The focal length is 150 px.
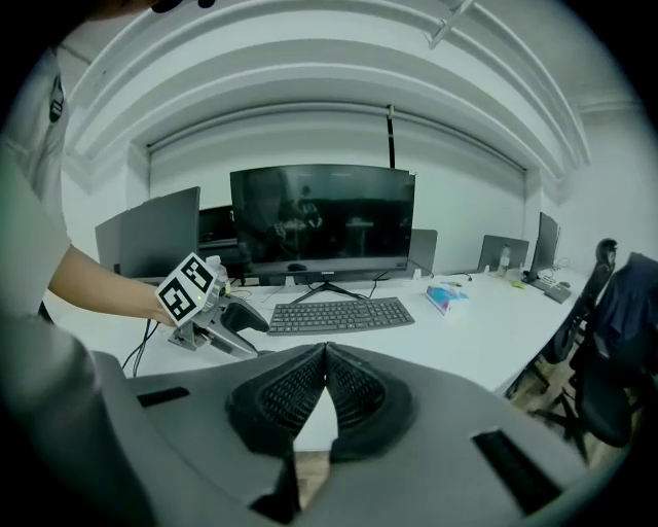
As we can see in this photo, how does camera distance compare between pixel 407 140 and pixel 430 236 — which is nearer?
pixel 430 236

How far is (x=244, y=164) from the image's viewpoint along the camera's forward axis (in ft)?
2.46

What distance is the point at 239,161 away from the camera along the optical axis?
2.435 feet

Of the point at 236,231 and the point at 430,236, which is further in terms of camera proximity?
the point at 430,236

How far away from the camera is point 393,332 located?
389 mm

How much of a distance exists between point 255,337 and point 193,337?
211 millimetres

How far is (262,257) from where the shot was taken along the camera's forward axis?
1.646ft

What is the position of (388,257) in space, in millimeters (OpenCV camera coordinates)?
(216, -30, 545)

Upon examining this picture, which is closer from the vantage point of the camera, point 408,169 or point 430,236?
point 430,236

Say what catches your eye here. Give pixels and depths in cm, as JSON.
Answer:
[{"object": "monitor", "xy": [321, 221], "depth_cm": 48.2}]

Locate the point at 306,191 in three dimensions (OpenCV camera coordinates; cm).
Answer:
(-6.7, -22.8, 44.8)

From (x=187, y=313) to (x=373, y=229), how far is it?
520mm

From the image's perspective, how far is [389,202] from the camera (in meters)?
0.48

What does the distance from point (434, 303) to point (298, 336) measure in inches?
18.95

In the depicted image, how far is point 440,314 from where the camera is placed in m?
0.45

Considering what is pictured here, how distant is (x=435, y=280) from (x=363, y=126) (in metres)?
0.97

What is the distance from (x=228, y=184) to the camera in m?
0.78

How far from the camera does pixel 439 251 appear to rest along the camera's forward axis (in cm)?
97.5
